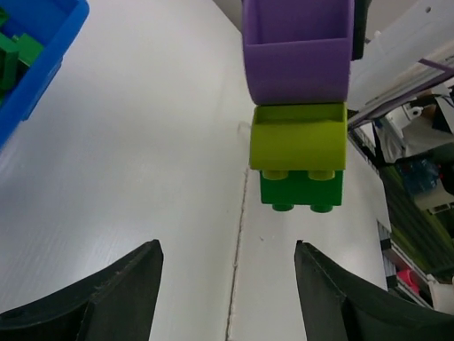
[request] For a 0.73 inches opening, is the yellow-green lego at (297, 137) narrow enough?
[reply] no
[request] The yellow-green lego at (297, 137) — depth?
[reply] 11.5 centimeters
